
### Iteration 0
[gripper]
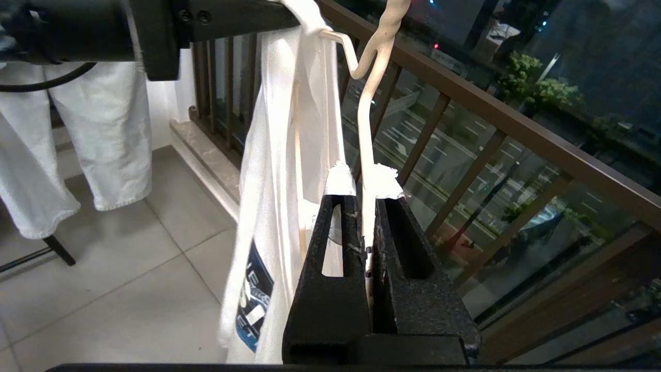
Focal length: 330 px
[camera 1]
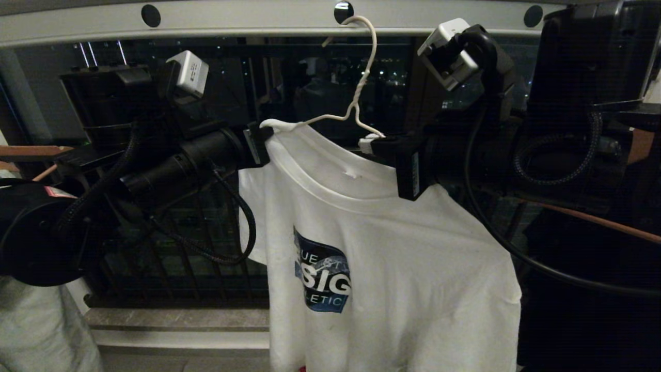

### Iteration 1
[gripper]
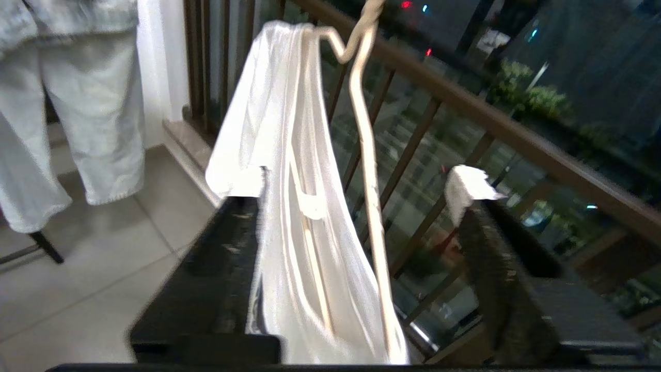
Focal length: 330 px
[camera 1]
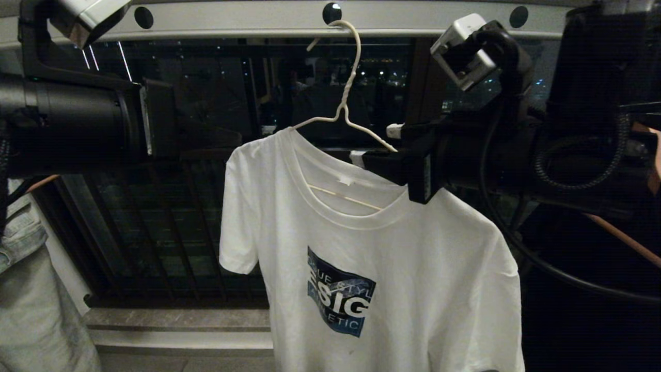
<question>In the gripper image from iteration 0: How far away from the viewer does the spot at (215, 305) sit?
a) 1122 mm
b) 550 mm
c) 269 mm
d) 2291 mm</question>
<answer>a</answer>
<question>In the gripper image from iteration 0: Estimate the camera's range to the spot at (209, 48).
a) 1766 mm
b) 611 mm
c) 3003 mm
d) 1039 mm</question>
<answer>d</answer>
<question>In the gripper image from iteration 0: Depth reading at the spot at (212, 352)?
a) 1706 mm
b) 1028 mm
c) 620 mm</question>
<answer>b</answer>
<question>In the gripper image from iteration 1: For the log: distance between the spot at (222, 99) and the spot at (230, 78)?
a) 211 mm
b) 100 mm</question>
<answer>b</answer>
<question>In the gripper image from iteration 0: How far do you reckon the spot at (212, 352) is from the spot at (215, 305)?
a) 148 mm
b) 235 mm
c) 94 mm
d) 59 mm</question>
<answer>a</answer>
